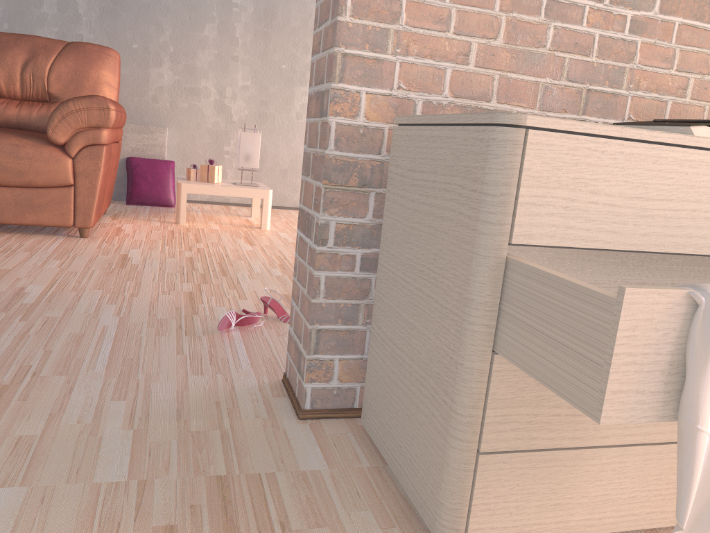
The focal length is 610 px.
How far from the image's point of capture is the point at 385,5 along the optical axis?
1.12 metres

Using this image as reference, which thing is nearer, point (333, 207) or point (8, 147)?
point (333, 207)

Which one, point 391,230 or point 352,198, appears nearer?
point 391,230

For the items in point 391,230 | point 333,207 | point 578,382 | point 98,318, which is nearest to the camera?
point 578,382

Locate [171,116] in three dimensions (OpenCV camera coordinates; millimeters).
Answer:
(-1333, -1091, 4469)

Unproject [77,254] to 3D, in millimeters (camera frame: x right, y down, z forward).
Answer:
(-1140, -50, 2524)

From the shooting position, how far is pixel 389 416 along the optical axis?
107 centimetres

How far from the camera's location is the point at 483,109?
1216mm

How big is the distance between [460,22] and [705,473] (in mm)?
870

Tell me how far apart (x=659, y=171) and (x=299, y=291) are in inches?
29.4

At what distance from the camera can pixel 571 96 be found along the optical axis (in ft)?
4.15

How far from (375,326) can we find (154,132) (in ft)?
11.8

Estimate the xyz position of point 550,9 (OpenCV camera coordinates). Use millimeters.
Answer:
(386, -506, 1211)

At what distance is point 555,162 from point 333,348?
24.6 inches

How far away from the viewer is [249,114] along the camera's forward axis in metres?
4.62

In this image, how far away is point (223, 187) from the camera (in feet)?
11.7

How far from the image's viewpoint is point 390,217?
3.62 ft

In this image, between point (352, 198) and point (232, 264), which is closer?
point (352, 198)

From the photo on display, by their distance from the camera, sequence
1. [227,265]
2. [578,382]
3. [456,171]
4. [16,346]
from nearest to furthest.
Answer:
[578,382]
[456,171]
[16,346]
[227,265]

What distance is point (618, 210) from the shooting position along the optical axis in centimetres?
81

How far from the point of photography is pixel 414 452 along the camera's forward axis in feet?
3.14

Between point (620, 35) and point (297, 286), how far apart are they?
85 cm

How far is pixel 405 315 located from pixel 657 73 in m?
0.80
